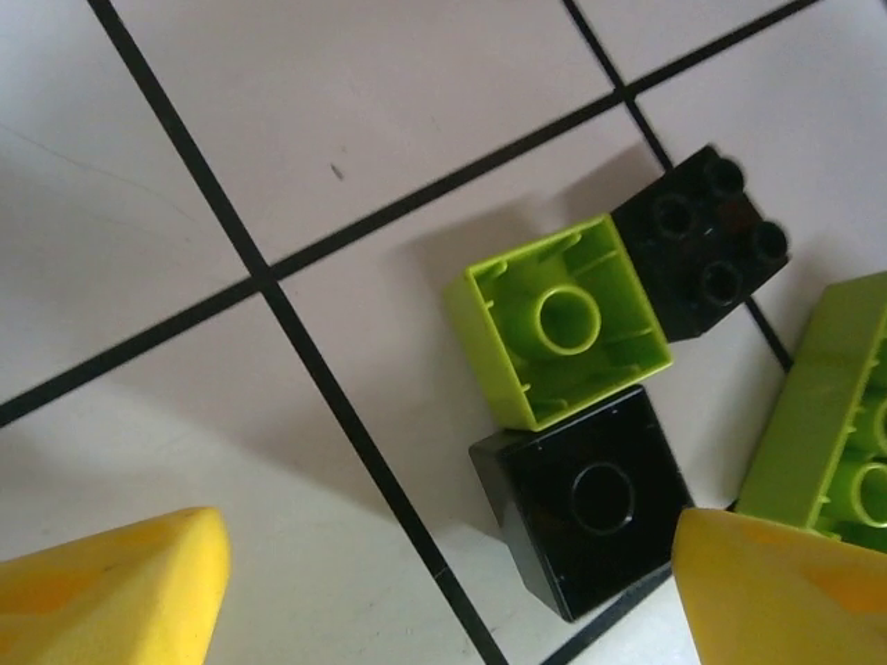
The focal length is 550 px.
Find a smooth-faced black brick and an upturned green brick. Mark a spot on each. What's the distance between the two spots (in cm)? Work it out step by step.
Smooth-faced black brick: pixel (589, 499), depth ≈ 10.1 cm
Upturned green brick: pixel (566, 326), depth ≈ 11.3 cm
Offset in the image plane ≈ 3.2 cm
Depth offset = 11.3 − 10.1 = 1.2 cm
Straight-line distance = √(offset in the image plane² + depth offset²) = √(3.2² + 1.2²) = 3.4 cm
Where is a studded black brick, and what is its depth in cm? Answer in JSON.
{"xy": [700, 243], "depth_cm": 11.3}
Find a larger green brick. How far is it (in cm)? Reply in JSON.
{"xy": [839, 430], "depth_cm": 11.1}
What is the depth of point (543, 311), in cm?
11.5
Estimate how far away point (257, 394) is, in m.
0.108
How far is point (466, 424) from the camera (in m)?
0.117
